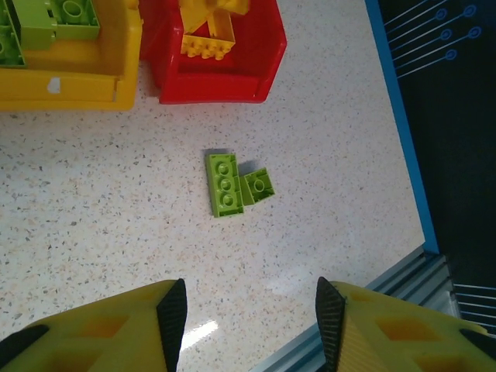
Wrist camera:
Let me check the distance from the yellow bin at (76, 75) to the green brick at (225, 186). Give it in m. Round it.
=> Approximately 0.16m
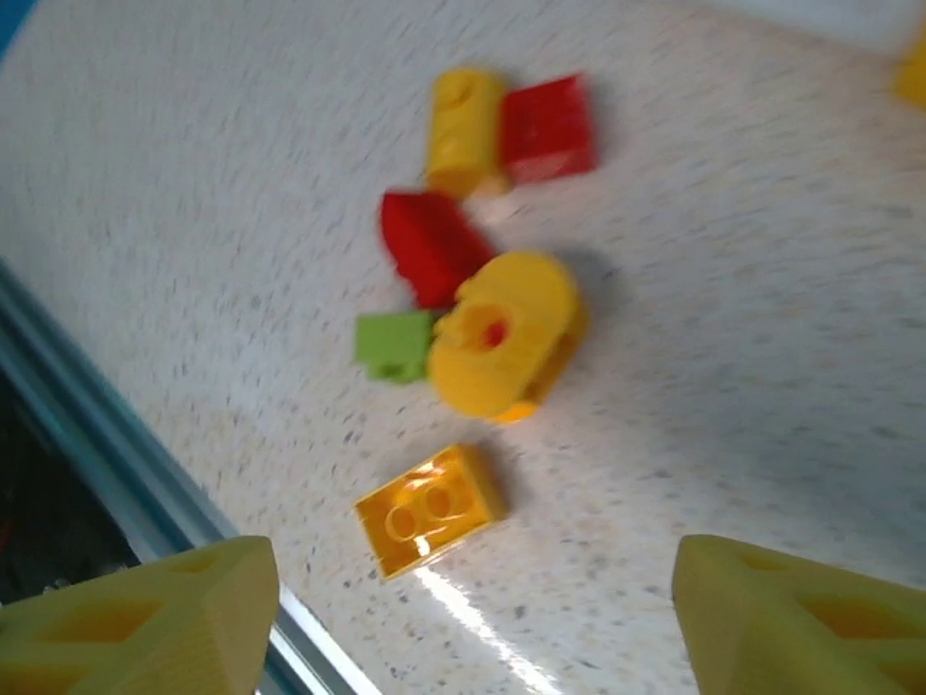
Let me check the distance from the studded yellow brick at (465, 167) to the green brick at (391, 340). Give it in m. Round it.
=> Approximately 0.07m
